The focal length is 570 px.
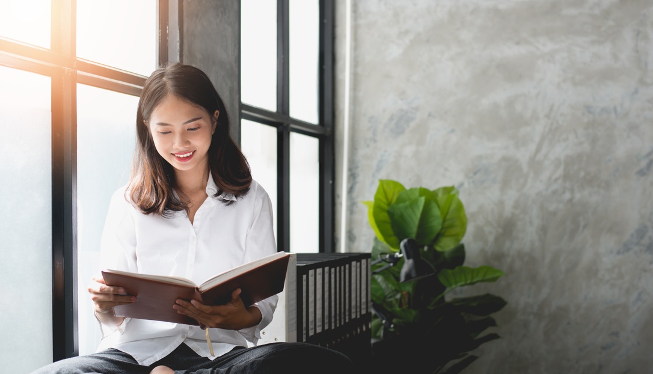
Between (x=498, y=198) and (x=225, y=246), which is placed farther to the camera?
(x=498, y=198)

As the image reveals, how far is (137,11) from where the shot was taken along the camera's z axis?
2017mm

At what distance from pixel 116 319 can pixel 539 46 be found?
2.52 meters

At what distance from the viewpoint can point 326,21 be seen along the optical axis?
134 inches

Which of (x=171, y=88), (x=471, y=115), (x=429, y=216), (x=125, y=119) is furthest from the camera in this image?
(x=471, y=115)

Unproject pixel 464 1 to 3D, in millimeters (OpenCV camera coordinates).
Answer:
(764, -1027, 3139)

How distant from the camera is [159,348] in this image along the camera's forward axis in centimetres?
142

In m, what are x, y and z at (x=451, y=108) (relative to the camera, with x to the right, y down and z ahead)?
(0.69, -0.43, 3.14)

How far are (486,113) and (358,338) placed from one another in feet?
4.89

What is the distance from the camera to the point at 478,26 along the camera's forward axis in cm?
311

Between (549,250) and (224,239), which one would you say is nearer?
(224,239)

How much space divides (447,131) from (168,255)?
6.64 ft

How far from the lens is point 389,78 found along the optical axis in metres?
3.29

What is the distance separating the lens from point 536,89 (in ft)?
9.85

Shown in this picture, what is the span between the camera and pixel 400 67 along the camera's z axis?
3.26 m

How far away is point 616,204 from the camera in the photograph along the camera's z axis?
2.85 meters

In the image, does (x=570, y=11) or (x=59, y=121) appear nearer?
(x=59, y=121)

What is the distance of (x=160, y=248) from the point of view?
151cm

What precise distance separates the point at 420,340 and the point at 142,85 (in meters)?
1.63

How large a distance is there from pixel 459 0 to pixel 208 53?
1.64 meters

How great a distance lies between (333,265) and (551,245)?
1462 mm

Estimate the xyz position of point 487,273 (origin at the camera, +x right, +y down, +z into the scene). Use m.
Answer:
(0.74, 0.40, 2.63)

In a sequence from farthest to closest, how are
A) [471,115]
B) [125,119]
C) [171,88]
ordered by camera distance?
[471,115], [125,119], [171,88]
